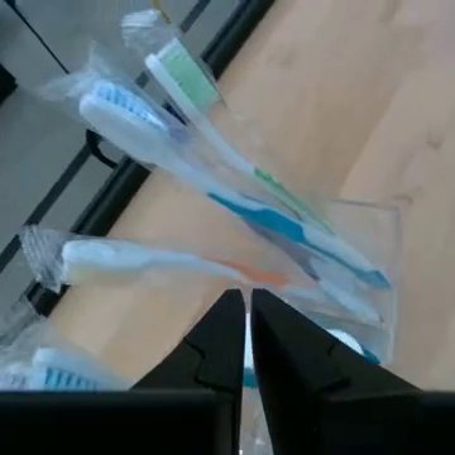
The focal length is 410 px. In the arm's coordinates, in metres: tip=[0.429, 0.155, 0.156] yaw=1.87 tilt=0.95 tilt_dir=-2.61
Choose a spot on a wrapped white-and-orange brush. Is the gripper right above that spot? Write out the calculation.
Wrapped white-and-orange brush: at (152, 263)
Where the gripper would land: (309, 402)
Error right in the picture ≈ -0.040 m
Error up in the picture ≈ 0.030 m
Picture right, in the arm's axes = (cos(yaw), sin(yaw)) = (cos(1.87), sin(1.87)) = (-0.295, 0.956)
Picture up, in the arm's axes = (-sin(yaw), cos(yaw)) = (-0.956, -0.295)
Move = error right · picture right + error up · picture up = -0.040 · (-0.295, 0.956) + 0.030 · (-0.956, -0.295) = (-0.017, -0.047) m
New position = tip + move = (0.429, 0.155) + (-0.017, -0.047) = (0.412, 0.108) m
Distance to move = √((-0.017)² + (-0.047)²) = 0.050 m
Lined up (within 0.02 m)? 0.050 ≥ 0.02, so no
